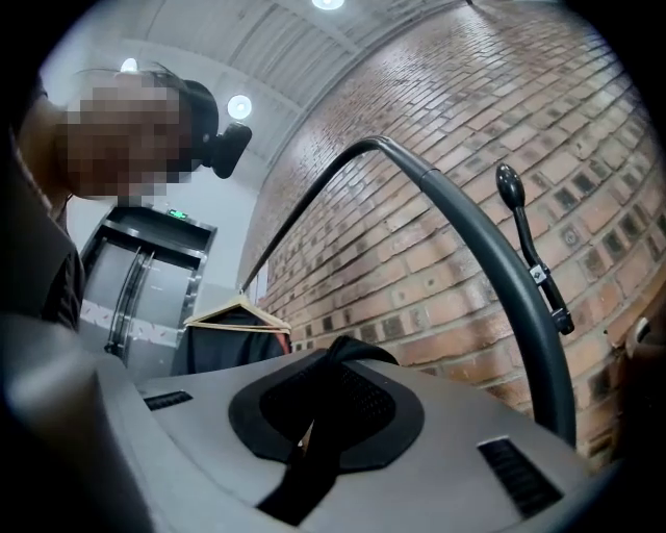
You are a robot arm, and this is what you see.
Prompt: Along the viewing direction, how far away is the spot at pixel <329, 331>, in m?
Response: 0.482 m

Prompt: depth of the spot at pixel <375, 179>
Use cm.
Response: 51.6 cm

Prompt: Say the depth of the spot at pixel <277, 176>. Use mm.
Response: 2194 mm

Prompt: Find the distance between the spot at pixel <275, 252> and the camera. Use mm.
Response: 1084 mm

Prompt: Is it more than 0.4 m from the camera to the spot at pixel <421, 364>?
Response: no

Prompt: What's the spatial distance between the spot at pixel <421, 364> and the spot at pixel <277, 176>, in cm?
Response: 271.9 cm

